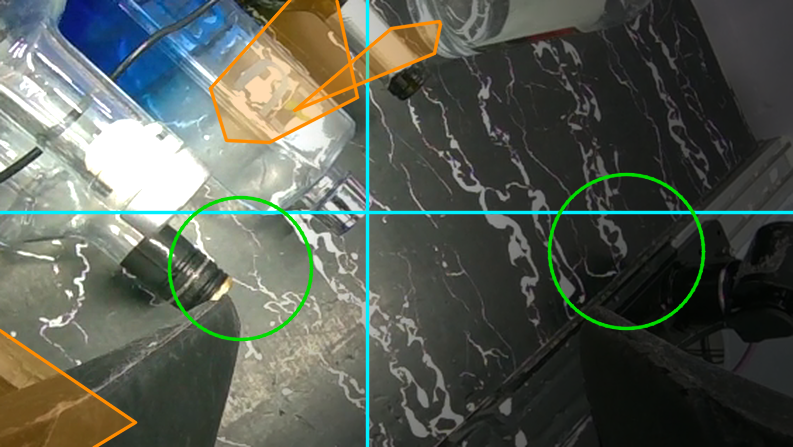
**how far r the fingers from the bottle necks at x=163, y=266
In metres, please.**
0.183 m

